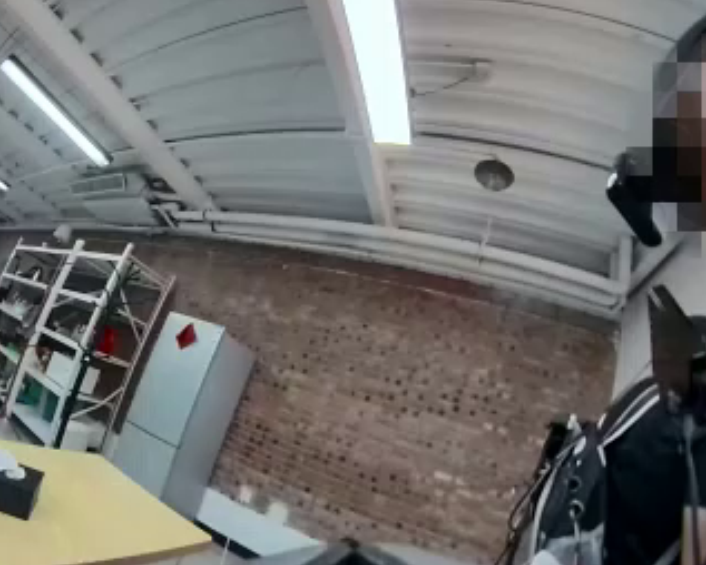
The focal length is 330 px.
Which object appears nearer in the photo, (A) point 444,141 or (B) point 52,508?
(B) point 52,508

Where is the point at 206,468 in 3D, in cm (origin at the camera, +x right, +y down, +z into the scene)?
(-108.4, 130.3, 204.6)

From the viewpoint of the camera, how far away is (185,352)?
6.729 feet

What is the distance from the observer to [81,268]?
348.4 centimetres

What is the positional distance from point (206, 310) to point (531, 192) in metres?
2.74

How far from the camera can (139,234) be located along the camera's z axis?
149.16 inches

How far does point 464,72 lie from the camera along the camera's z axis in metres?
1.59

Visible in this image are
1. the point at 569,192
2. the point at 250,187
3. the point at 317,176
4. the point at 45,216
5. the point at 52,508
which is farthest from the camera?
the point at 45,216

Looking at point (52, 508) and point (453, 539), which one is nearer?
point (52, 508)

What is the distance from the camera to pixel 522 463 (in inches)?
71.22

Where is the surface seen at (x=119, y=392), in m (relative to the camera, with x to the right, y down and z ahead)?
(-2.174, 0.910, 2.596)

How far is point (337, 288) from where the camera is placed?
9.026ft

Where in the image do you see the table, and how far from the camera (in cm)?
(81, 519), 49.3 cm

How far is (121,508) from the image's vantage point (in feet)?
2.09

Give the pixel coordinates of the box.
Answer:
(14, 488)

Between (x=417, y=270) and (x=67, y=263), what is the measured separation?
129.24 inches

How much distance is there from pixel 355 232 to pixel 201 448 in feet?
6.17

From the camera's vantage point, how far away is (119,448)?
1.80m

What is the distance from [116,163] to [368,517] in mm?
4112
